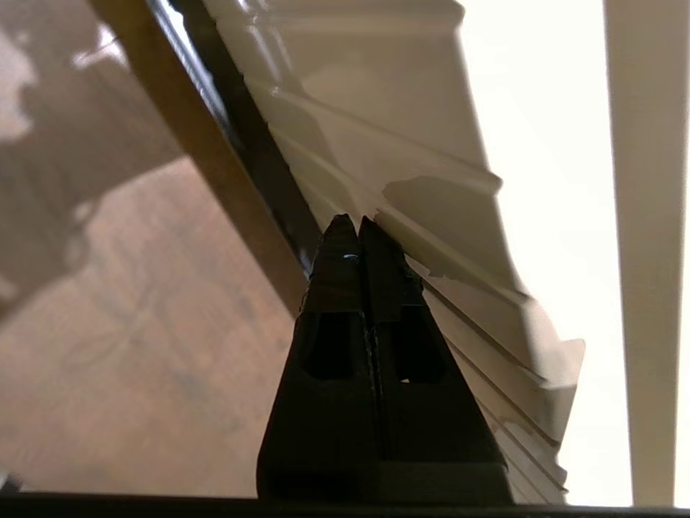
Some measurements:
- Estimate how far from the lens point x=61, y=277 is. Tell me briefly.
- Looks like 0.441 m.
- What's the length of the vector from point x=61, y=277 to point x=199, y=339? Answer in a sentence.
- It comes to 0.164 m.
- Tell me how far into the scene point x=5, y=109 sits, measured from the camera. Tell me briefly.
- 0.369 m, roughly.
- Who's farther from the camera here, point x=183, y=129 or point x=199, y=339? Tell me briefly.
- Point x=199, y=339, by depth.
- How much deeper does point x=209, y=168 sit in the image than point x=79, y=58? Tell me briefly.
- By about 0.086 m.
